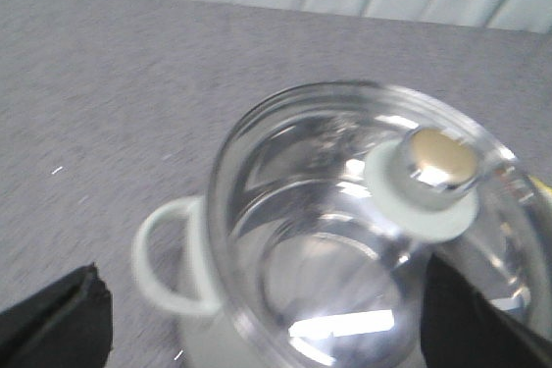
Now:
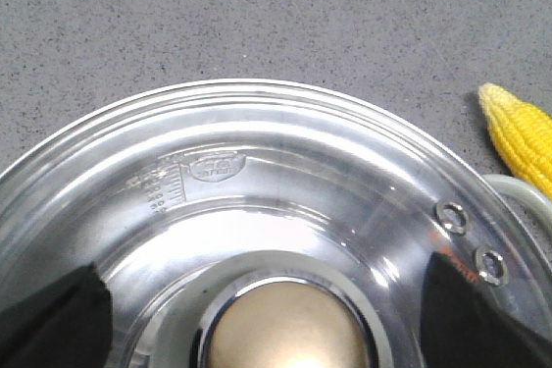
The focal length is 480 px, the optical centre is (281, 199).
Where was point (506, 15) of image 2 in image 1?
[537, 142]
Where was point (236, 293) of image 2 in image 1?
[421, 129]
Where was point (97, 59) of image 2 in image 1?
[262, 95]
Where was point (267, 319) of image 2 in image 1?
[434, 140]
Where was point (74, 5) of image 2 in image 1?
[252, 62]
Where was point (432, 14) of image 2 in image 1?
[485, 128]
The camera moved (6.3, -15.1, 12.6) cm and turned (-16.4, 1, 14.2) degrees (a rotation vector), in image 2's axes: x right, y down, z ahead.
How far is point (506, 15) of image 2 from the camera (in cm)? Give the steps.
Match in image 1: (537, 142)
Lens distortion: small
With the camera's turn undone = (537, 142) rotated by (16.4, -1, -14.2) degrees = (510, -72)
Parallax in y = -72 − 15 = -87 px
Pixels from centre = -72 − 199 = -271 px
Depth = (focal length × move down − pixels from centre × move ahead) / parallax = (480 × (-15.1) − (-271) × 12.6) / (-87) = (-7248 − (-3414.6)) / (-87) = -3833.4 / (-87) = 44.1 cm
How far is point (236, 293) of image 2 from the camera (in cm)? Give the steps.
Match in image 1: (421, 129)
Lens distortion: small
With the camera's turn undone = (421, 129) rotated by (16.4, -1, -14.2) degrees = (384, -55)
Parallax in y = -55 − 293 = -348 px
Pixels from centre = -55 − 199 = -254 px
Depth = (focal length × move down − pixels from centre × move ahead) / parallax = (480 × (-15.1) − (-254) × 12.6) / (-348) = (-7248 − (-3200.4)) / (-348) = -4047.6 / (-348) = 11.6 cm
